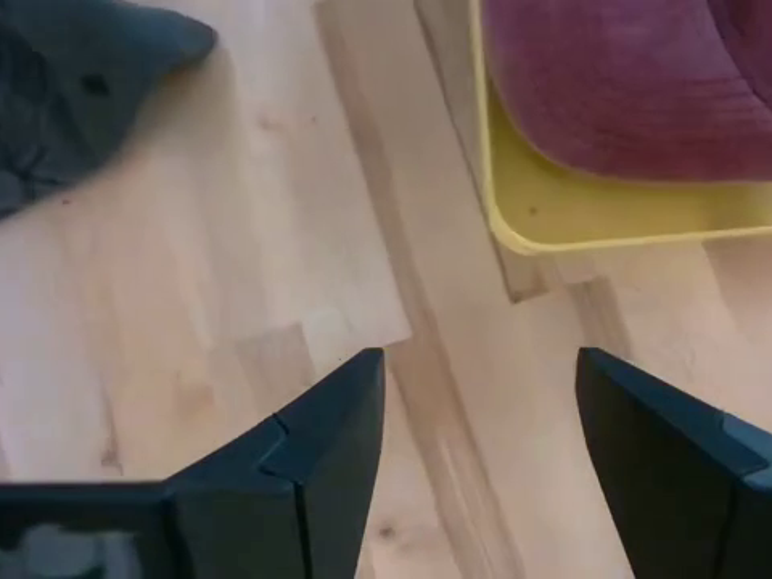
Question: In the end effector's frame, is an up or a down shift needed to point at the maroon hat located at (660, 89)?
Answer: up

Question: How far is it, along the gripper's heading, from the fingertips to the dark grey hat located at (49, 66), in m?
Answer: 0.115 metres

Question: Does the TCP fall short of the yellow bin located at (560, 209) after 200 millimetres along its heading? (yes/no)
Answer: no

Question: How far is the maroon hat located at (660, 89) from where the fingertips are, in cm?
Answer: 13.1 centimetres

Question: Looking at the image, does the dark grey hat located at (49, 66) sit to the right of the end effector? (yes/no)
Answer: no

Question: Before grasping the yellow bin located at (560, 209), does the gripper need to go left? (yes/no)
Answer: no

